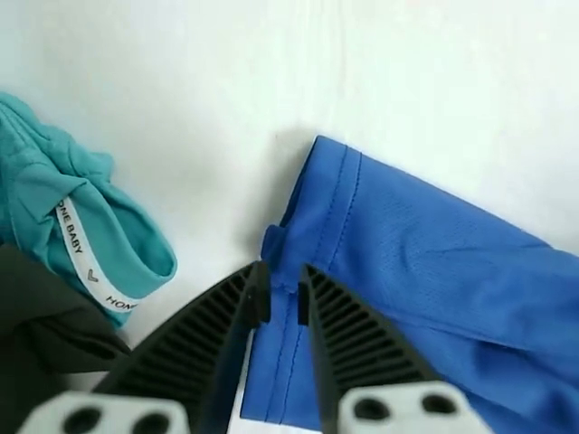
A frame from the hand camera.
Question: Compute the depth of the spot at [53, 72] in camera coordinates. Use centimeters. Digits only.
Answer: 16.6

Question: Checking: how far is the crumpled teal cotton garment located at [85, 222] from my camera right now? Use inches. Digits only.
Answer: 6.2

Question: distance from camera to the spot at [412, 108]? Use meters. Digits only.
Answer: 0.159

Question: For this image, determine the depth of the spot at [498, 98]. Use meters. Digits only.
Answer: 0.156

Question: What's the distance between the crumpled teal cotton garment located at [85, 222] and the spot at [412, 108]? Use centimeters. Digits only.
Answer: 13.3

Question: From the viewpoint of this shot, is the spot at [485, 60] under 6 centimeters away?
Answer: No.

